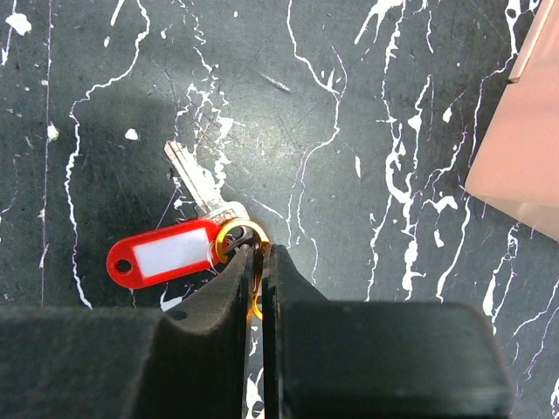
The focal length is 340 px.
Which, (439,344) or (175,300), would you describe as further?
(175,300)

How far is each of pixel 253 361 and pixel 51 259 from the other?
10.1 cm

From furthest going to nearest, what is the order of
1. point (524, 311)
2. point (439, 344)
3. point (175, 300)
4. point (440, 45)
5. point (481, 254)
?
1. point (524, 311)
2. point (481, 254)
3. point (440, 45)
4. point (175, 300)
5. point (439, 344)

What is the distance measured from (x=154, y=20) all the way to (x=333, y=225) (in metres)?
0.116

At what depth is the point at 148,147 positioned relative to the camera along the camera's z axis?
0.135 m

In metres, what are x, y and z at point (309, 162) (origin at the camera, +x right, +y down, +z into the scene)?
(0.014, -0.023, 0.160)

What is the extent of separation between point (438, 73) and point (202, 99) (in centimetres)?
12.1

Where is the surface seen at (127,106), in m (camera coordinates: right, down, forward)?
(-0.058, -0.040, 0.130)

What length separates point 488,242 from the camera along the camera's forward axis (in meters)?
0.209

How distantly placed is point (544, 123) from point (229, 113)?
0.494ft

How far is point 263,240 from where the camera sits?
155mm

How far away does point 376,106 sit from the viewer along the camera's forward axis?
16.6 cm

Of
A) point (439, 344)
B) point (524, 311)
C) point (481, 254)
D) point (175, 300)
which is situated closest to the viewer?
point (439, 344)

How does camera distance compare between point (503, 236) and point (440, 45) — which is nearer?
point (440, 45)

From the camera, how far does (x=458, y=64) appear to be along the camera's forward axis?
17.7cm

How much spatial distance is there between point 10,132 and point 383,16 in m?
0.161

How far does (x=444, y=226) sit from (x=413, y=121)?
0.206 feet

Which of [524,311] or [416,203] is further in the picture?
[524,311]

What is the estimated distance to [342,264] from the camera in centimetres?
17.6

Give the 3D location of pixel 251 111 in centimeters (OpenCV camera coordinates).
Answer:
(-1.2, -4.3, 14.6)

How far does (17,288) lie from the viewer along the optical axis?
5.08 inches

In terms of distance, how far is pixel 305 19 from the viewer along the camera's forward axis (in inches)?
5.77

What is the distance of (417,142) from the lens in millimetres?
177
